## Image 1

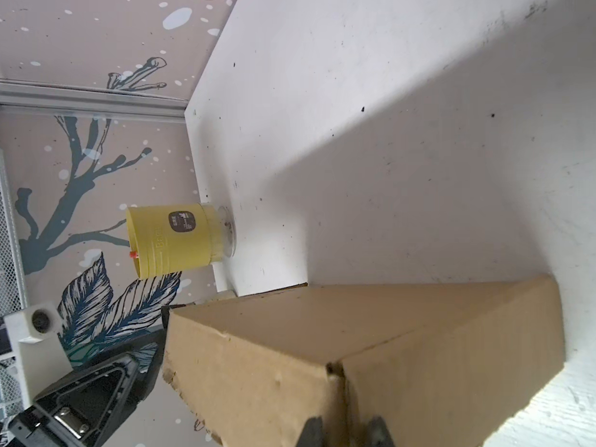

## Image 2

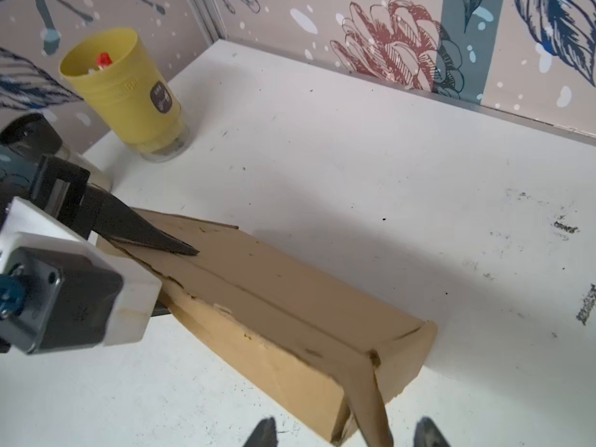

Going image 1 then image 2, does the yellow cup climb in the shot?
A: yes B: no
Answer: A
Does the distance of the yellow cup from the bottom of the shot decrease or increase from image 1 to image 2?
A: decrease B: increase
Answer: B
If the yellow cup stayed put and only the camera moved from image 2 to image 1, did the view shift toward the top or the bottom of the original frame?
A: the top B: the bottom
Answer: A
